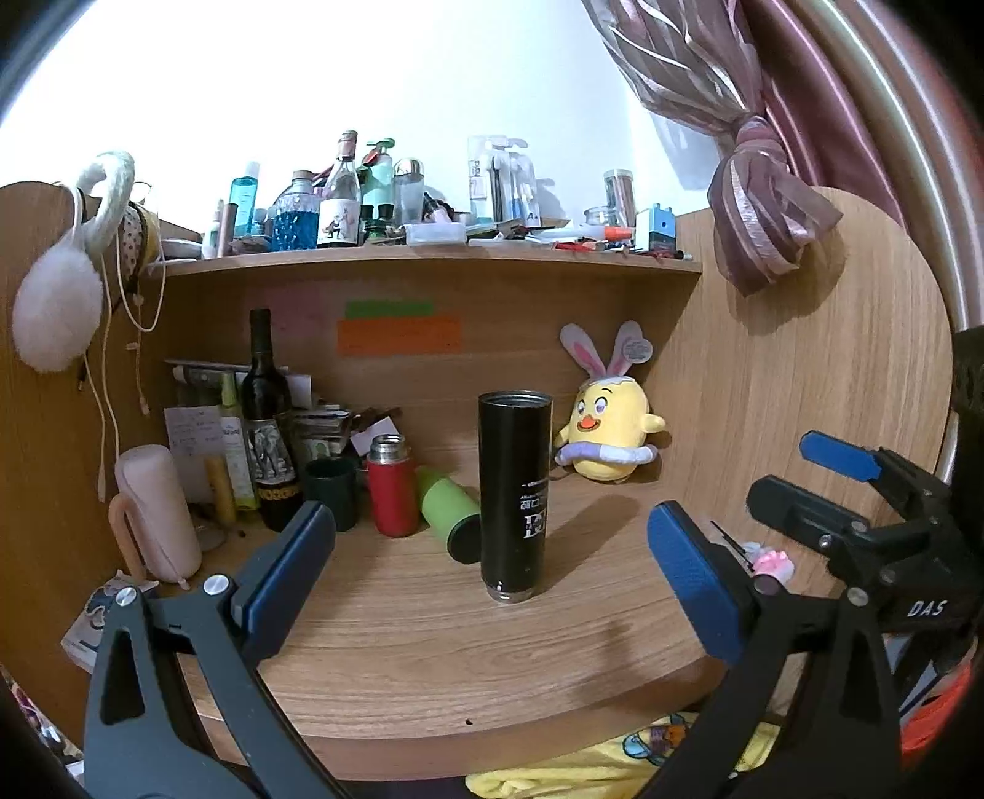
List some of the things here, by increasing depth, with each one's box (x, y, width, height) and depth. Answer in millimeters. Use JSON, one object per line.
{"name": "black tumbler", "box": [478, 391, 74, 212], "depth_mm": 299}
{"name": "blue liquid bottle", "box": [271, 170, 50, 81], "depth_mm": 376}
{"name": "clear glass liquor bottle", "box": [317, 130, 45, 117], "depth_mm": 385}
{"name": "blue liquid bottle", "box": [229, 162, 31, 76], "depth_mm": 398}
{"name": "dark wine bottle", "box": [240, 308, 63, 224], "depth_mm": 411}
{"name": "green cup", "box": [415, 466, 66, 98], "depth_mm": 414}
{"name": "dark green mug", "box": [302, 458, 56, 74], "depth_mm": 435}
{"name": "red thermos bottle", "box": [367, 435, 53, 102], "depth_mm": 443}
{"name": "yellow plush toy", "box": [555, 321, 110, 161], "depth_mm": 579}

